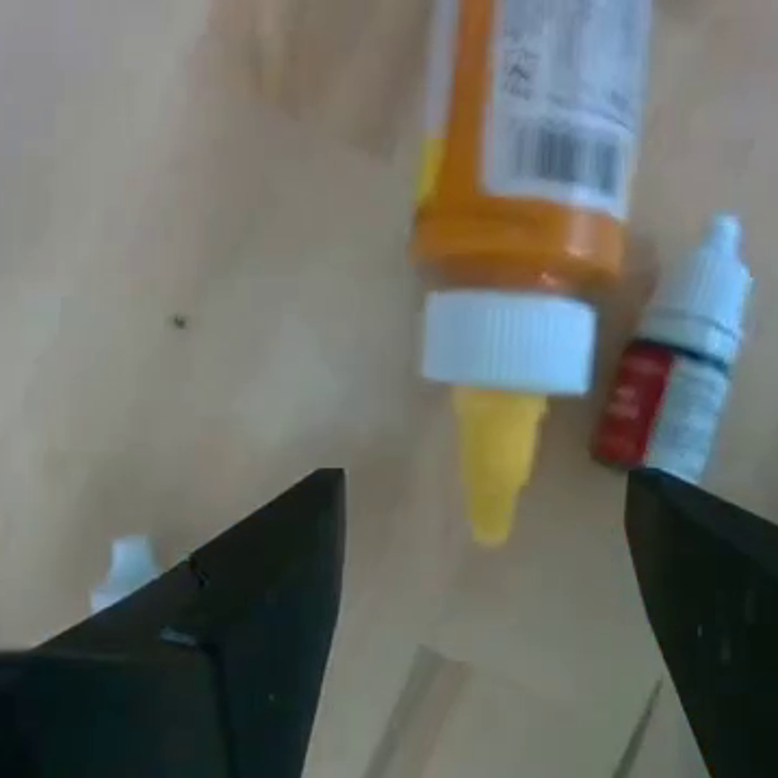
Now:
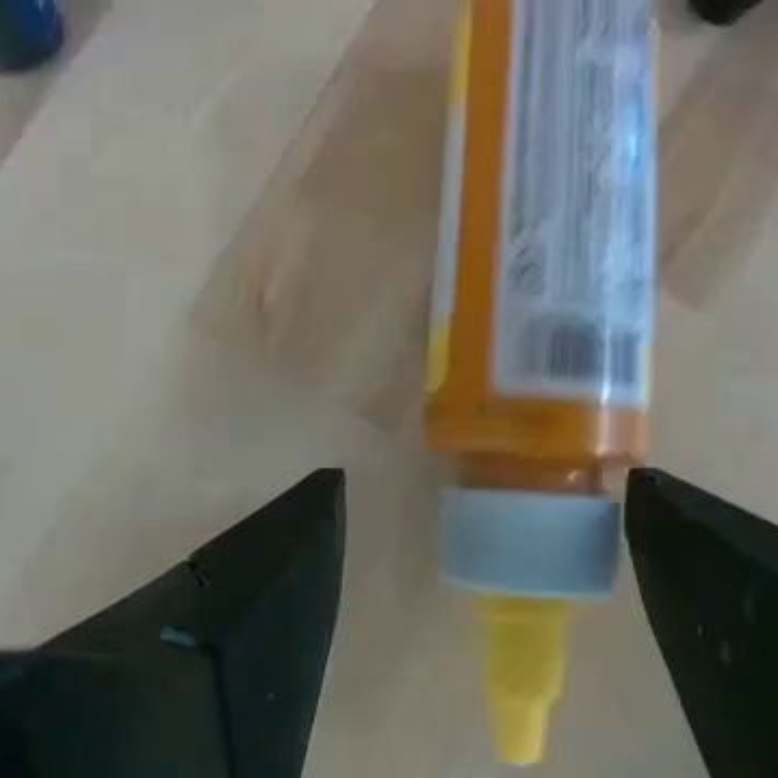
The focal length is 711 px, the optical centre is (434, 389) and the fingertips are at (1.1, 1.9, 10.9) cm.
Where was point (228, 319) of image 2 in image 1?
[225, 63]
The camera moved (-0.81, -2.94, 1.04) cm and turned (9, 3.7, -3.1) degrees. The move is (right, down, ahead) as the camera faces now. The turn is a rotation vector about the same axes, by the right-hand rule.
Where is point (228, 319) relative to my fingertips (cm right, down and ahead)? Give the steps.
In image 1: (225, 63)
Lens distortion: small
Without the rotation = (225, 63) rotated by (-9, -3.7, 3.1) degrees = (202, 174)
Disparity in y = 174 - 319 = -145 px
Pixels from centre = 174 - 389 = -215 px
Depth = (focal length * move down - pixels from centre * move ahead) / disparity = (711 * (-2.94) - (-215) * 1.04) / (-145) = (-2090.34 - (-223.6)) / (-145) = -1866.74 / (-145) = 12.9 cm
Right of the camera = (x - centre x) * depth / focal length = (228 - 434) * 12.9 / 711 = -3.7 cm
Down from the camera = (y - centre y) * depth / focal length = (319 - 389) * 12.9 / 711 = -1.3 cm
Offset = (right, down, depth) - fingertips = (-3.7, -1.3, 12.9) - (1.1, 1.9, 10.9) = (-4.8, -3.2, 2.0) cm
Between the fingers? no
